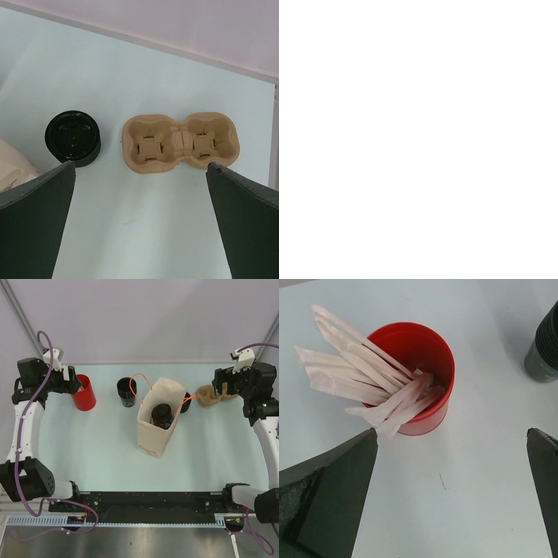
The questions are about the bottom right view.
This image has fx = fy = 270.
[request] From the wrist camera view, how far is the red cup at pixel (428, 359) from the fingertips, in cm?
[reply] The gap from the gripper tips to the red cup at pixel (428, 359) is around 23.8 centimetres.
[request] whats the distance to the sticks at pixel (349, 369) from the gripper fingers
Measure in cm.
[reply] Distance from the claw tips to the sticks at pixel (349, 369) is estimated at 14.5 centimetres.
